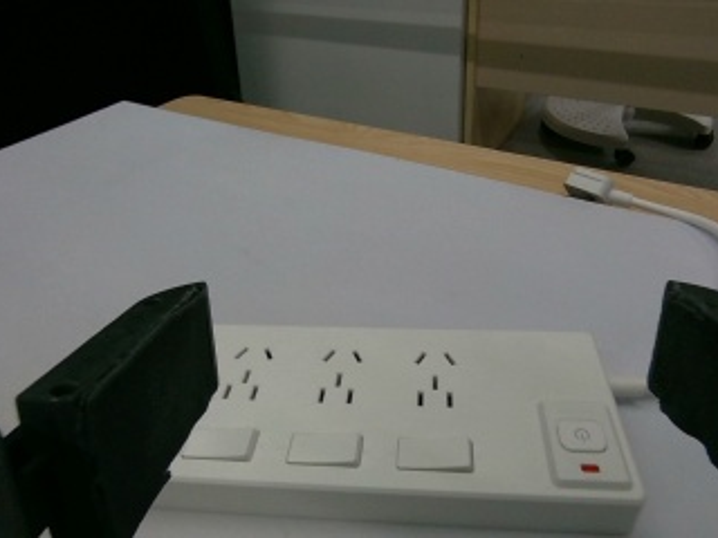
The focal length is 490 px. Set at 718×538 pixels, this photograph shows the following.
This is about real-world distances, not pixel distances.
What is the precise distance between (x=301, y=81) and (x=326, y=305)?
1582 mm

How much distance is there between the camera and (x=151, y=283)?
335 mm

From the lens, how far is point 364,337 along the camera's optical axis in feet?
0.80

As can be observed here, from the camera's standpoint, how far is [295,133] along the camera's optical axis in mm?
561

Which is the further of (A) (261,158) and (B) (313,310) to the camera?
(A) (261,158)

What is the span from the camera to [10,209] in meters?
0.44

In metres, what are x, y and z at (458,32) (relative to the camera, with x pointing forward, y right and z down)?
(1.366, 0.286, -0.674)

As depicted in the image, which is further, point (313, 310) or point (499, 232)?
point (499, 232)

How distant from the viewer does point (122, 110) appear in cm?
62.0

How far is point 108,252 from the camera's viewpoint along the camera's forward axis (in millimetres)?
370

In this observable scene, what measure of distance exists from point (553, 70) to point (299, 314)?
131.1cm

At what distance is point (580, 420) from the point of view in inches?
7.61

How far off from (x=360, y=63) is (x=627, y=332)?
4.890 feet

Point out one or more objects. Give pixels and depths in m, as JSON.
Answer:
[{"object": "pale table", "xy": [140, 211], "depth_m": 0.414}, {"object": "white power strip", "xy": [409, 431], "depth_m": 0.199}, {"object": "plug", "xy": [591, 180], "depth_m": 0.373}]

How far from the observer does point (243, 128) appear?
1.774 ft

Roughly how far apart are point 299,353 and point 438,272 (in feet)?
0.38

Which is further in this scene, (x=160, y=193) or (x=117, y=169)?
(x=117, y=169)

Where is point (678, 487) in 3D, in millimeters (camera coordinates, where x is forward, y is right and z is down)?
(192, 132, 91)
